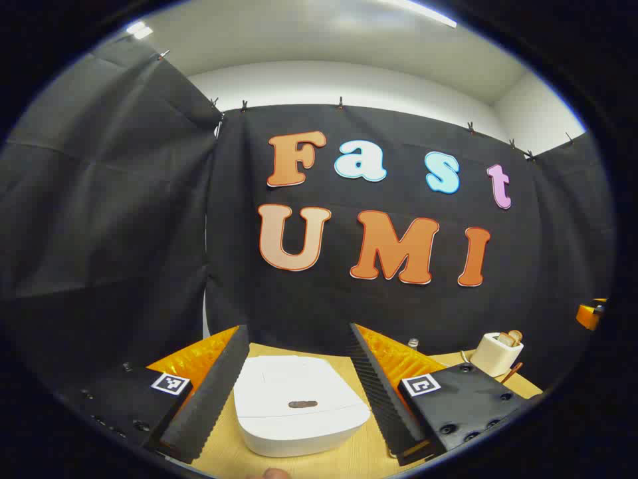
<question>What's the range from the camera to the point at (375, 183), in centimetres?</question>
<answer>Roughly 88.8 centimetres.</answer>
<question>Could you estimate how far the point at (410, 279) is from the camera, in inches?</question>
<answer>Roughly 33.2 inches.</answer>
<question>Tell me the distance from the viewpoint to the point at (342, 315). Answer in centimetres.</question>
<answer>Roughly 87.8 centimetres.</answer>
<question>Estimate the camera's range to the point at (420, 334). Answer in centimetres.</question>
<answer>Roughly 82.1 centimetres.</answer>
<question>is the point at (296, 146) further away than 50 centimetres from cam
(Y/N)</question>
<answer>Y.</answer>
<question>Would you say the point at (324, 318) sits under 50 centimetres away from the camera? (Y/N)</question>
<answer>N.</answer>
